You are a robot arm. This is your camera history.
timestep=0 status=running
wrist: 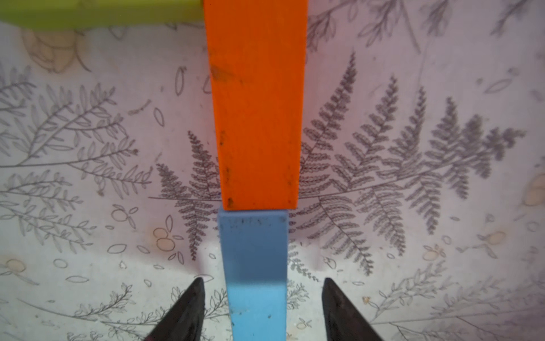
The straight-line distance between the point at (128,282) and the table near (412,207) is 14.7 cm.
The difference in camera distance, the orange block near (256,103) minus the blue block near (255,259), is -2.0 cm.
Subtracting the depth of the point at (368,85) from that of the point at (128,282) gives 3.0 cm.
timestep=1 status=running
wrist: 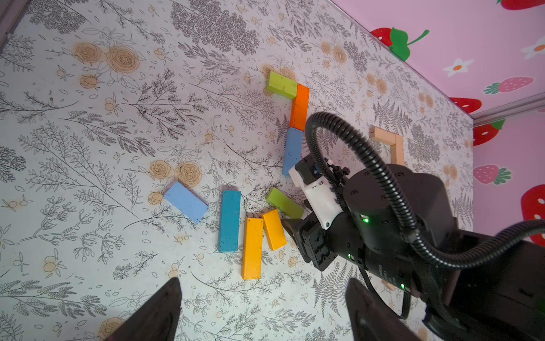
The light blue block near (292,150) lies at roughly 35.7 cm from the camera.
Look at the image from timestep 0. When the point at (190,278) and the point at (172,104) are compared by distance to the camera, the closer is the point at (172,104).
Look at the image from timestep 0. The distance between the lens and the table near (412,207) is 8.9 cm.
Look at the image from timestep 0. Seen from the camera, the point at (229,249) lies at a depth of 7.7 cm.
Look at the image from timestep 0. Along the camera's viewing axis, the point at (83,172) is 7.8 cm out.
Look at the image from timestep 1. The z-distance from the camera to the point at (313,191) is 23.9 cm.
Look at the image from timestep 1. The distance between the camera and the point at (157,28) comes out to 30.2 cm.
